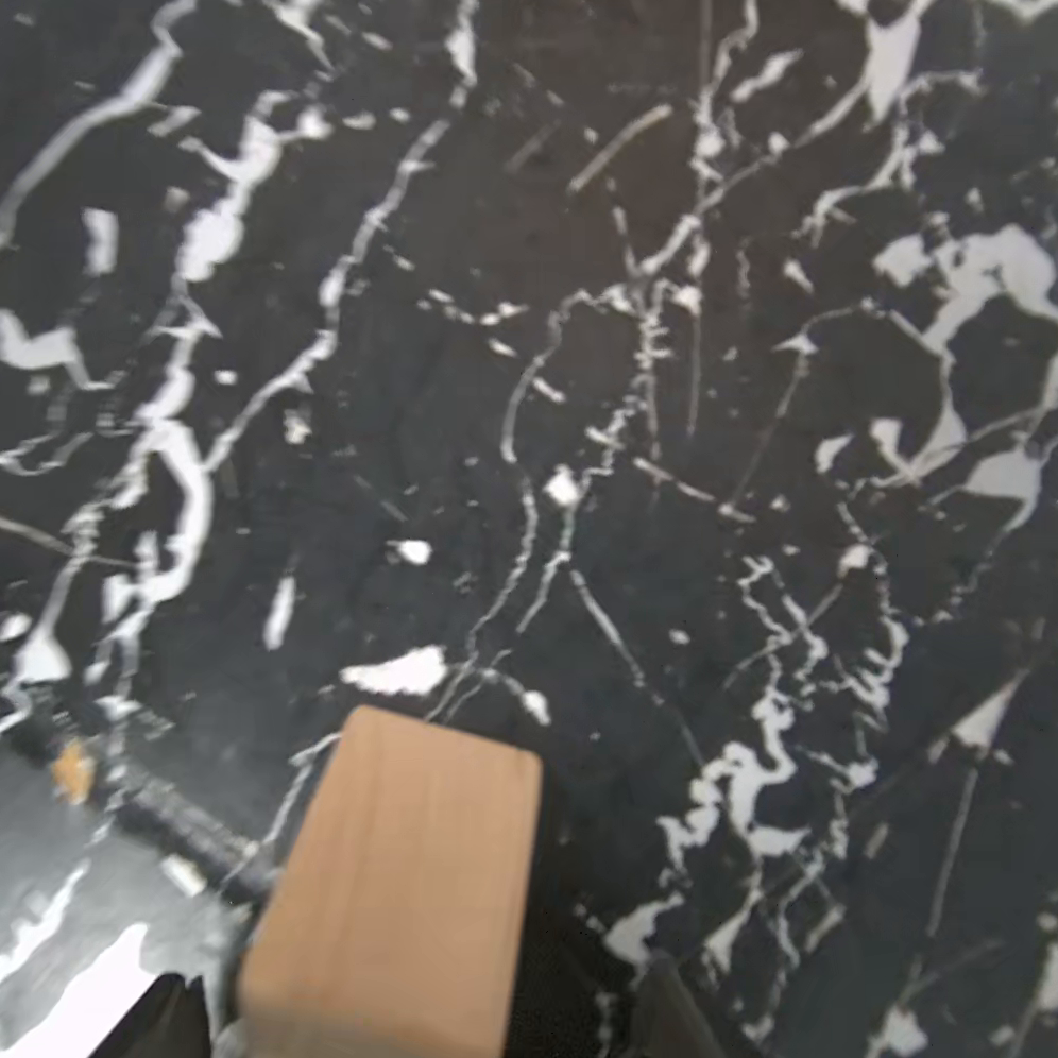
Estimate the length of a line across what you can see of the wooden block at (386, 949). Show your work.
Physical size ≈ 2.8 cm
Edges: (264, 914), (512, 985)
Apparent size = √((512 − 264)² + (985 − 914)²) = 258 px
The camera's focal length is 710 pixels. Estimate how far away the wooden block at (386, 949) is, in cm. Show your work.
Depth = focal length × physical size ÷ apparent size = 710 × 2.8 ÷ 258 = 7.7 cm
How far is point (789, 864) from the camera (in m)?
0.102
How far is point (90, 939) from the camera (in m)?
0.109
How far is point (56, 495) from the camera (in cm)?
11.9
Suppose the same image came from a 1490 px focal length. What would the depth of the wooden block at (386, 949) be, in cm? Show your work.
Depth = focal length × physical size ÷ apparent size = 1490 × 2.8 ÷ 258 = 16.2 cm
